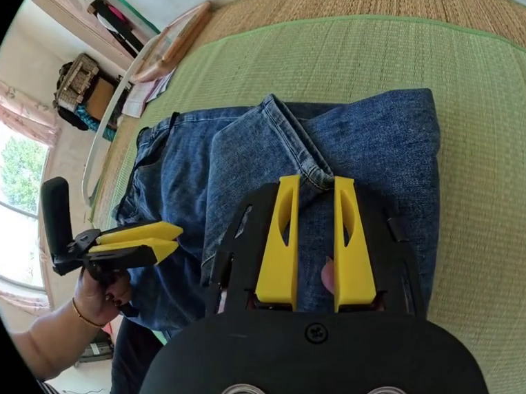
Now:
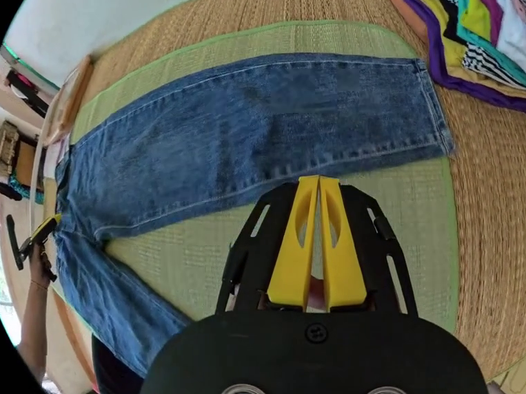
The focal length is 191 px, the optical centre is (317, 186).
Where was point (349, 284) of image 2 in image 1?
moved
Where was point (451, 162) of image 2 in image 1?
out of view
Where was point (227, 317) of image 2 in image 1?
on the gripper
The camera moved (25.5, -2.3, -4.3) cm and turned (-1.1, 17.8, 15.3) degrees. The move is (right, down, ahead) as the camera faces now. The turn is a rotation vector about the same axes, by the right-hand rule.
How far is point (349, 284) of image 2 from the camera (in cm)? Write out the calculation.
Same point in image 1: it moved, so can't triangulate
Depth by eye ≈ 6.4 cm
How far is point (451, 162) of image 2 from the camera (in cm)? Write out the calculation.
Same point in image 1: out of view, so can't triangulate
Depth by eye ≈ 26.2 cm
